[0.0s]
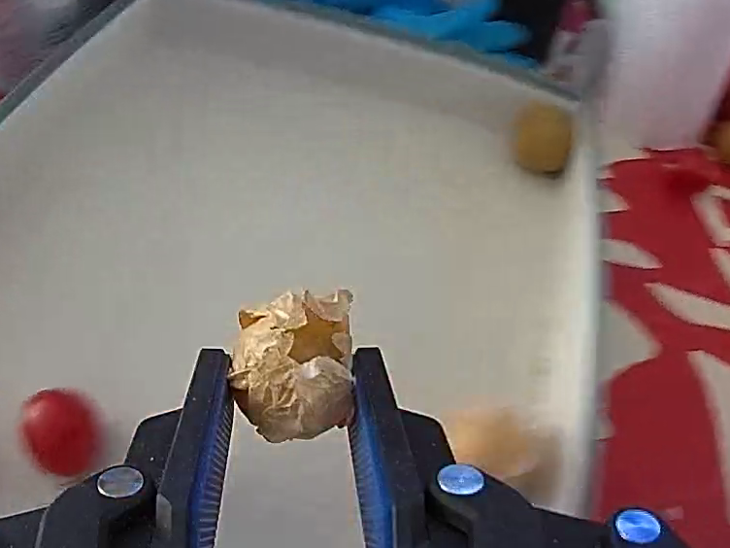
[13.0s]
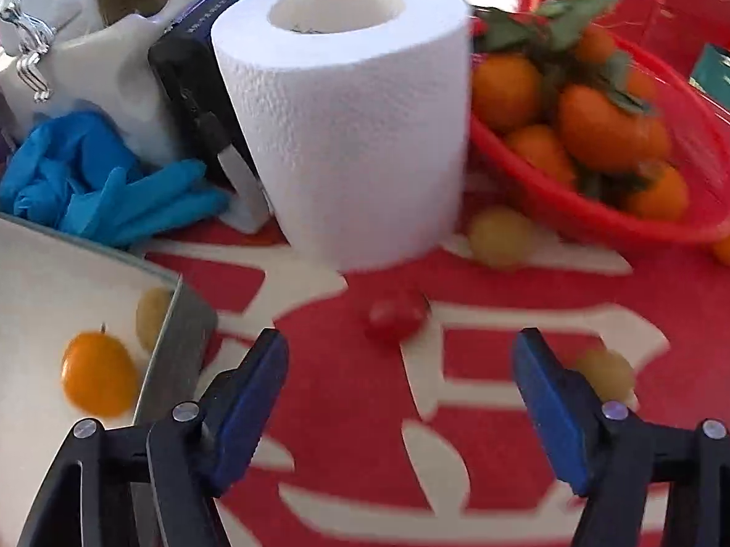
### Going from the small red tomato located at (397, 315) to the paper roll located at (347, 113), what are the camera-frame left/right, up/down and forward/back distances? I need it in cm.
1.2 centimetres to the left, 5.8 centimetres up, 3.9 centimetres back

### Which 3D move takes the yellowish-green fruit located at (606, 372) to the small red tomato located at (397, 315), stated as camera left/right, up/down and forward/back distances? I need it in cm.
7.3 centimetres to the left, 2.0 centimetres up, 1.8 centimetres forward

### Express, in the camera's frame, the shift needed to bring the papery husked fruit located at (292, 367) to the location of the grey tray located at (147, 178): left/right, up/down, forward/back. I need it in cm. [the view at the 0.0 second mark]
5.3 centimetres to the left, 4.2 centimetres up, 11.3 centimetres forward

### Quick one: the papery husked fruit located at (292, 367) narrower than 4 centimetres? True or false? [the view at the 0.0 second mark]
true

